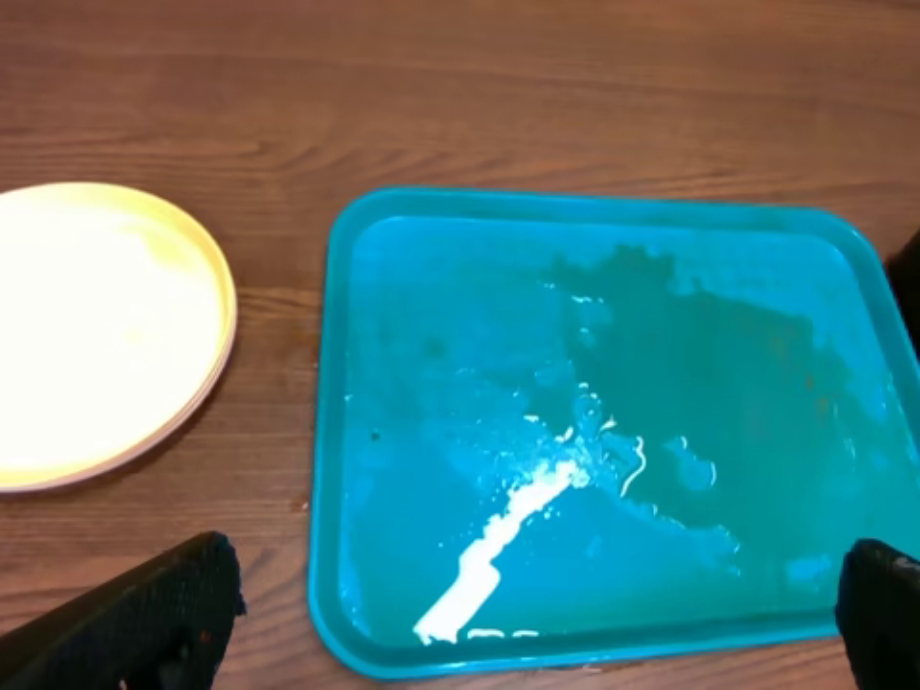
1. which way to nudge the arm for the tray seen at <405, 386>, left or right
left
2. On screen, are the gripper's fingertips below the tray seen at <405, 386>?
yes
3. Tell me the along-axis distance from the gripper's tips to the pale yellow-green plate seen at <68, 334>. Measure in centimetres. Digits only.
24.9
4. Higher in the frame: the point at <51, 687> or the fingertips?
the fingertips
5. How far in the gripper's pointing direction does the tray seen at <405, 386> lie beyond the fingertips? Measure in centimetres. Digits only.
26.0
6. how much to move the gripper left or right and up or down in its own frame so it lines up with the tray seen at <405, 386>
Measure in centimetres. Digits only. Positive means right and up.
[-8.1, -11.7]
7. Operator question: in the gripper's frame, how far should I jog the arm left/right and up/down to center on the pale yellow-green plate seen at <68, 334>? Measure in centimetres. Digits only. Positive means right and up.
[-27.0, -7.7]
